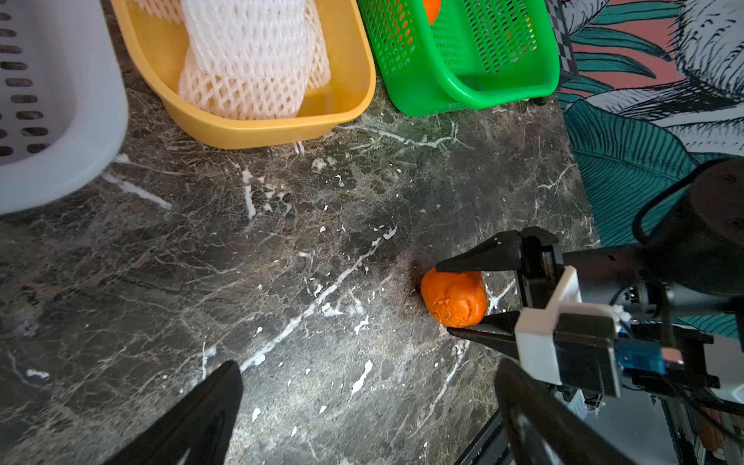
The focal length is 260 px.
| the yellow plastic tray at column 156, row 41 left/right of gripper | left |
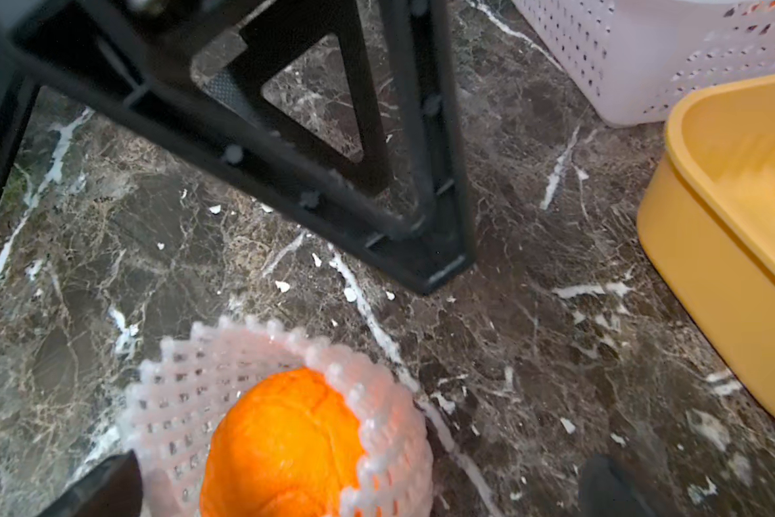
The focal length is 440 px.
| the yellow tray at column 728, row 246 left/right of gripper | right |
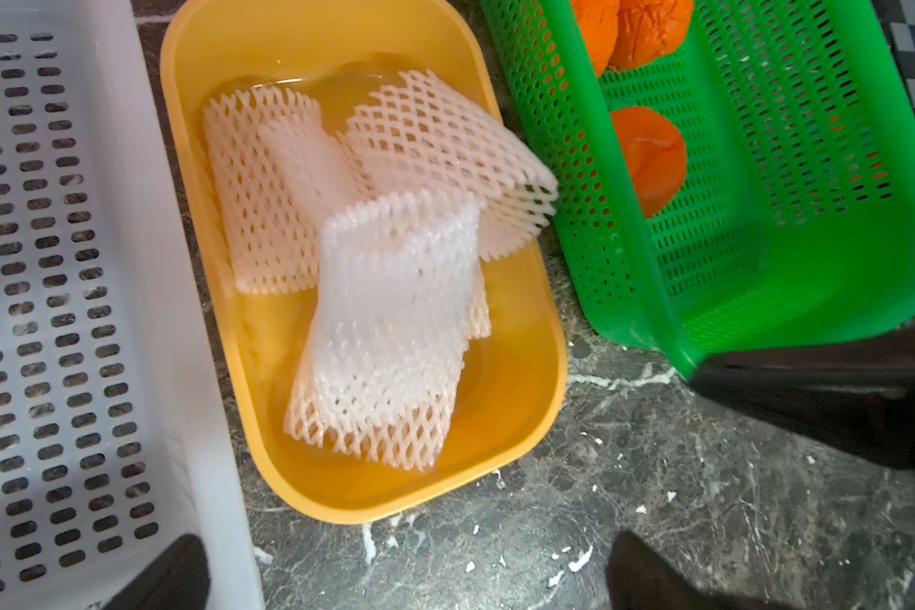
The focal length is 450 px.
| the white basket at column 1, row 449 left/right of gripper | left |
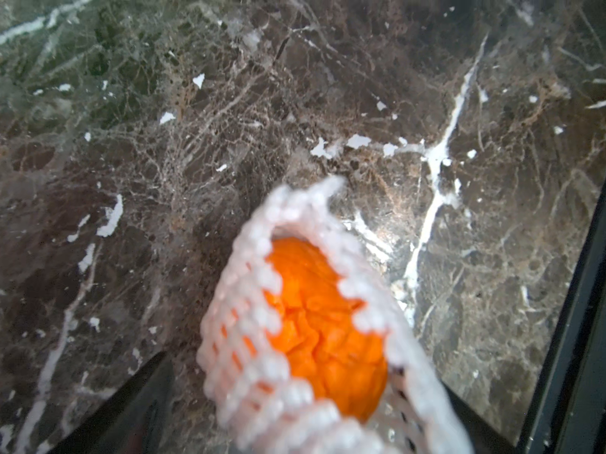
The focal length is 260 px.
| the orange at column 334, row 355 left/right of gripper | right |
